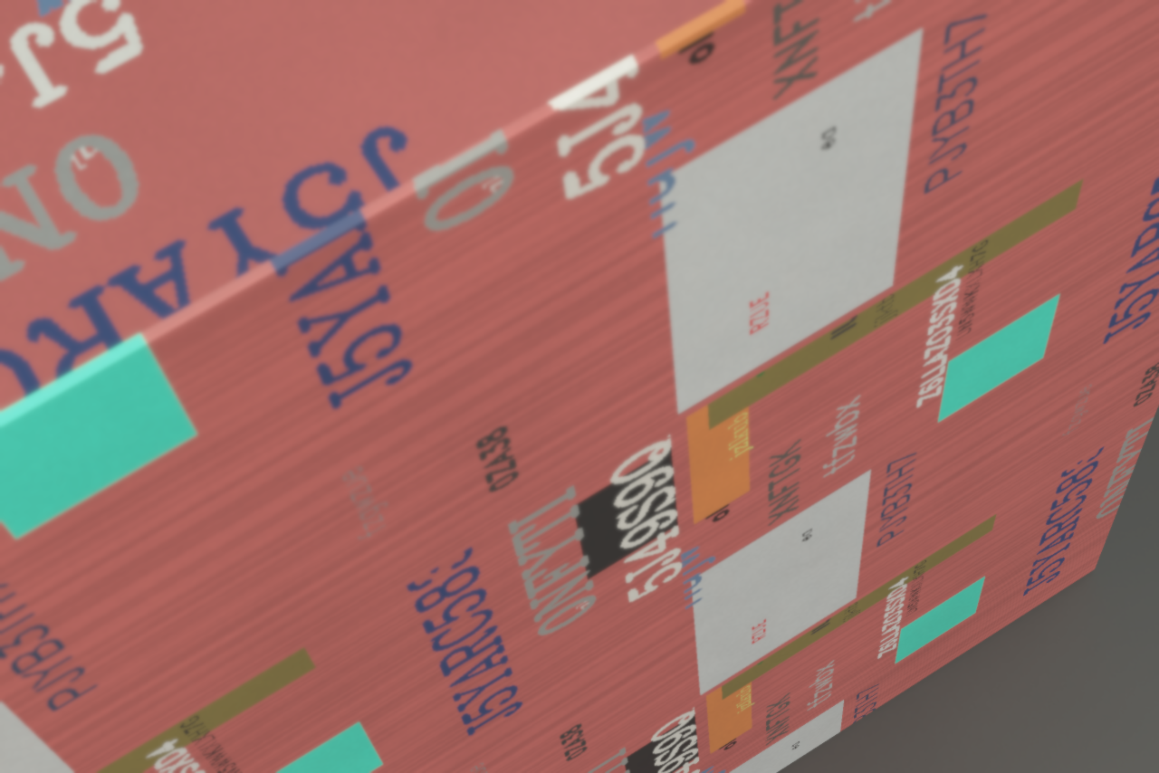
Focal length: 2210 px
Operator: how far away is the surface at (x=1065, y=408) from the surface at (x=1115, y=79)
(in inches) Tell me briefly.
Robot: Around 4.1 inches, point to point.
Operator: Tell me the distance from the viewpoint to the surface at (x=578, y=299). (in inches) Tell me briefly.
Robot: I'd say 9.0 inches.
Operator: The surface at (x=1065, y=408) and the surface at (x=430, y=201): which one is nearer to the camera? Tell me briefly.
Robot: I'd say the surface at (x=430, y=201).
